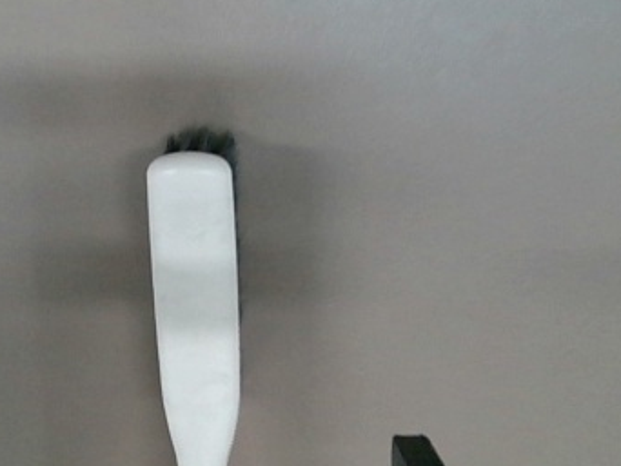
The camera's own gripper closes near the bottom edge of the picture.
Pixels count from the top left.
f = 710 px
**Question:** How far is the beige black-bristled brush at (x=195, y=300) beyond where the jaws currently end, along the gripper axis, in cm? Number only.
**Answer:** 14.7

